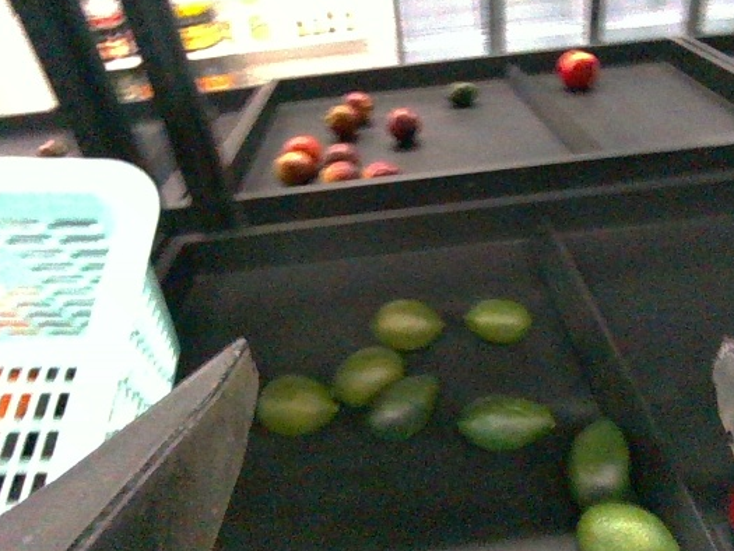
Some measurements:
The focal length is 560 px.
Tell me if the brighter pebbled green fruit seen at (498,423) would slide into a 8cm opening without touching the sides. Reply YES or NO.
Answer: YES.
Whats the length of the brighter pebbled green fruit seen at (498,423)
Reply in plain English.
Answer: Best guess, 10.0cm.
